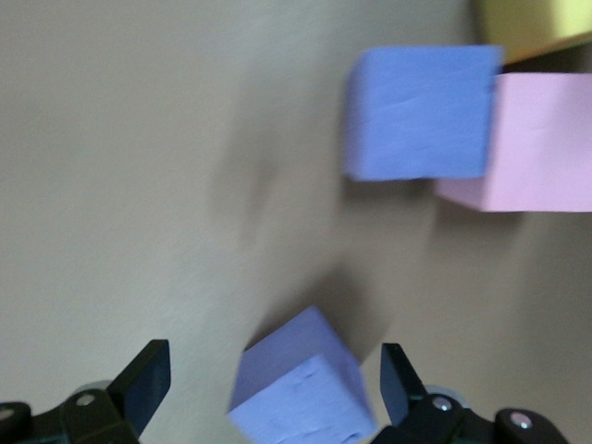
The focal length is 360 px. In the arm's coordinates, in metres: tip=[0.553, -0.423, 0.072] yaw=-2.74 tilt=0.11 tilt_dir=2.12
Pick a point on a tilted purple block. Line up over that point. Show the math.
Tilted purple block: pixel (300, 384)
Spot straight below the gripper: (281, 295)
Gap right in the picture ≈ 0.011 m
Gap up in the picture ≈ -0.026 m
Picture right, in the arm's axes = (cos(yaw), sin(yaw)) = (cos(-2.74), sin(-2.74)) = (-0.920, -0.391)
Picture up, in the arm's axes = (-sin(yaw), cos(yaw)) = (0.391, -0.920)
Move = gap right × picture right + gap up × picture up = 0.011 × (-0.920, -0.391) + (-0.026) × (0.391, -0.920) = (-0.020, 0.020) m
New position = tip + move = (0.553, -0.423) + (-0.020, 0.020) = (0.533, -0.403) m
Length of the move = √((-0.020)² + 0.020²) = 0.028 m
Lined up before the move (within 0.02 m)? 0.028 ≥ 0.02, so no
